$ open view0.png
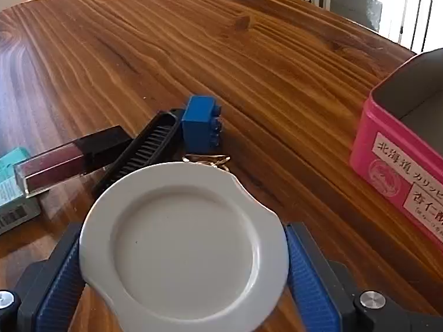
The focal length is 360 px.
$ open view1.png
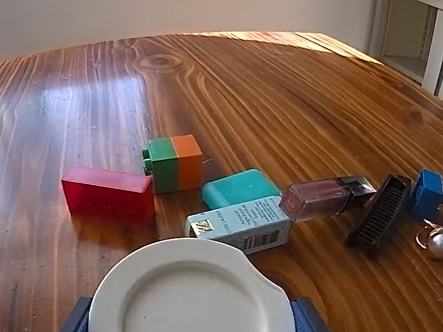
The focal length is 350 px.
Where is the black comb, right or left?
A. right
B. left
A
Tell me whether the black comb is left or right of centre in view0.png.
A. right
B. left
B
